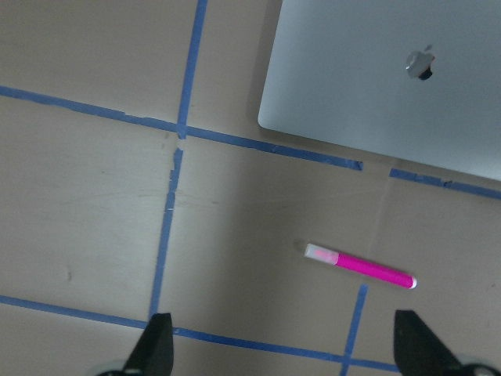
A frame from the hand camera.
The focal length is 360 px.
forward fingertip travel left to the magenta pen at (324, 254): 26 cm
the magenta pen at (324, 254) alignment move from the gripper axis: 7 cm right / 5 cm down
